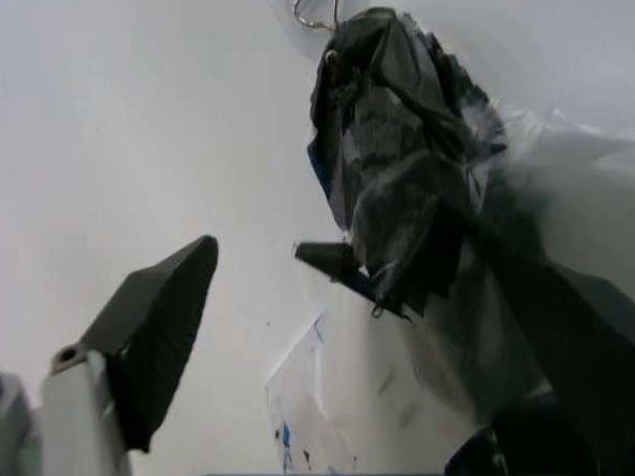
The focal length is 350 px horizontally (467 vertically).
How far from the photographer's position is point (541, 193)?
12.2 cm

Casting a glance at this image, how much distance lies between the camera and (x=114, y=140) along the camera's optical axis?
24.3 cm

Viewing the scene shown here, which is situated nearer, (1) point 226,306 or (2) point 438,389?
(2) point 438,389

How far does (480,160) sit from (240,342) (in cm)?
19.3

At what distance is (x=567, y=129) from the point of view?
0.12m

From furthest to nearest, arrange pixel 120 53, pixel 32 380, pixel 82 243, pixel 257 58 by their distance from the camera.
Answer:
pixel 32 380, pixel 82 243, pixel 120 53, pixel 257 58

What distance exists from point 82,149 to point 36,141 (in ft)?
0.19

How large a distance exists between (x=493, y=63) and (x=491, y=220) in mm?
45

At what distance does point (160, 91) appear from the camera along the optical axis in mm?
210

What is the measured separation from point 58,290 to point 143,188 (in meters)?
0.20

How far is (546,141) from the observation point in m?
0.12

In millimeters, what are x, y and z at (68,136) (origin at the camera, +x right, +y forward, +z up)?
(-192, 263, 59)

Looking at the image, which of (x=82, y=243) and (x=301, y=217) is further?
(x=82, y=243)

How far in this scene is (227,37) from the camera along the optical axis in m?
0.18

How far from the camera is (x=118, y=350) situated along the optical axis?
2.78 inches

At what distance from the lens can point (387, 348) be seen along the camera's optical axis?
159 millimetres

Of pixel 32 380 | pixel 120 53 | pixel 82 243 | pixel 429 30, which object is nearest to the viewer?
pixel 429 30

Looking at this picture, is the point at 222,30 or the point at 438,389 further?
the point at 222,30

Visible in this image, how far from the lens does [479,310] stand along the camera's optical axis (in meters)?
0.12

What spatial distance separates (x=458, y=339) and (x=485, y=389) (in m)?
0.02

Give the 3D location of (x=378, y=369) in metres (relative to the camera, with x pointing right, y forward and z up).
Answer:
(0.029, 0.165, -0.047)

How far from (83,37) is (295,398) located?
22.7 centimetres

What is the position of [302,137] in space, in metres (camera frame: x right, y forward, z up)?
(-0.008, 0.179, 0.039)
